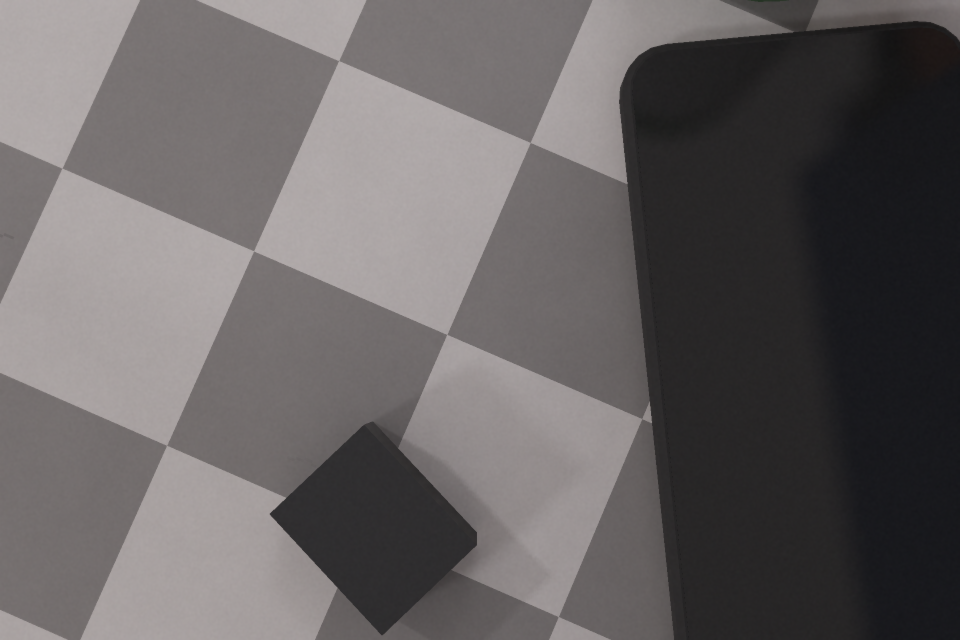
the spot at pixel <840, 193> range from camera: 22.3 cm
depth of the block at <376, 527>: 20.9 cm
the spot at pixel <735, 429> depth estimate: 22.0 cm
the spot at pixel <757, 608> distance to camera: 21.8 cm
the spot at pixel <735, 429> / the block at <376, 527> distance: 7.7 cm
